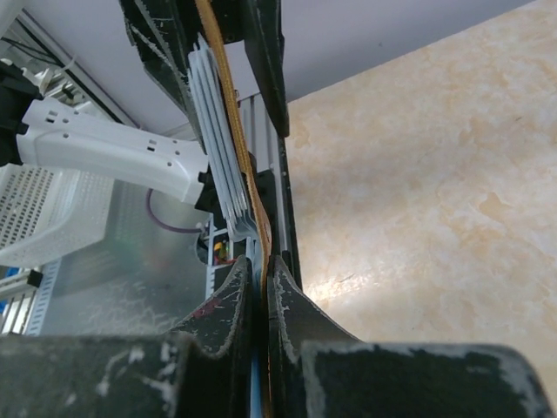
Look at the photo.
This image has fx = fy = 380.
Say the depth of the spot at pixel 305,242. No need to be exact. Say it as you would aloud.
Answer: five hundred seventeen millimetres
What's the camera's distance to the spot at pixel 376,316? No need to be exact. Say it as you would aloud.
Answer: four hundred twenty-five millimetres
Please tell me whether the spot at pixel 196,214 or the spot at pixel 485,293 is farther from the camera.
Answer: the spot at pixel 196,214
